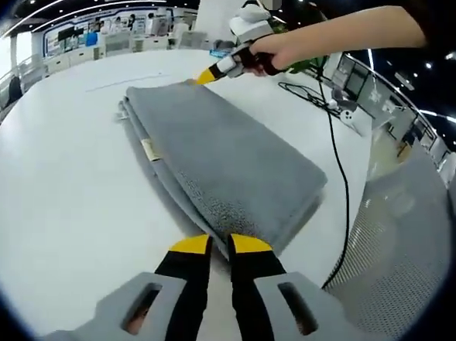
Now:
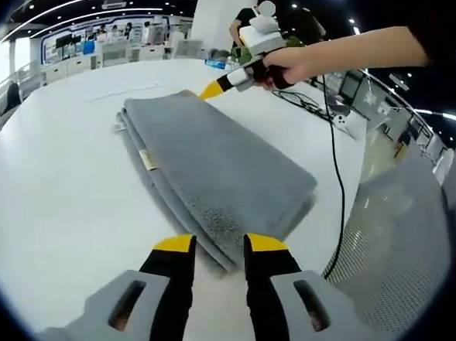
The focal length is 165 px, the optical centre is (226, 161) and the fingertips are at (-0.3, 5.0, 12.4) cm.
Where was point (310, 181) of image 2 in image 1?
[320, 176]
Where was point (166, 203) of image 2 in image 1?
[171, 196]
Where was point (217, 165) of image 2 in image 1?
[225, 157]
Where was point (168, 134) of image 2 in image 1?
[172, 123]
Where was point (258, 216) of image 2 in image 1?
[268, 212]
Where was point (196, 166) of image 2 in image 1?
[202, 157]
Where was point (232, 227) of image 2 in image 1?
[242, 224]
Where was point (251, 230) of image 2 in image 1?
[259, 227]
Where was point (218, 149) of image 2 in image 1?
[225, 140]
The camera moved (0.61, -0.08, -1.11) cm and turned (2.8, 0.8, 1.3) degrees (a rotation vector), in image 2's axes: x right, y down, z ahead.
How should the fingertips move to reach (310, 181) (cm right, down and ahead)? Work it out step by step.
In image 1: (320, 176)
Lens distortion: too large to triangulate
Depth ≈ 21.1 cm
Right of the camera ≈ 11.8 cm
Down from the camera ≈ 2.9 cm
Offset = (right, down, depth) − fingertips = (11.8, 2.9, 21.1) − (-0.3, 5.0, 12.4) = (12.1, -2.1, 8.7) cm
Between the fingers? no
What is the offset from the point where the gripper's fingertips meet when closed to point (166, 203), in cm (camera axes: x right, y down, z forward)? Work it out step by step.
In image 1: (171, 196)
Lens distortion: small
Corrected for the turn = (171, 196) rotated by (-2.8, -0.8, -1.3) degrees = (169, 206)
Parallax in x = 169 − 166 = 3 px, too small to triangulate
Depth ≈ 16.0 cm
Right of the camera ≈ -6.2 cm
Down from the camera ≈ 4.4 cm
Offset = (right, down, depth) − fingertips = (-6.2, 4.4, 16.0) − (-0.3, 5.0, 12.4) = (-5.9, -0.6, 3.6) cm
Between the fingers? no
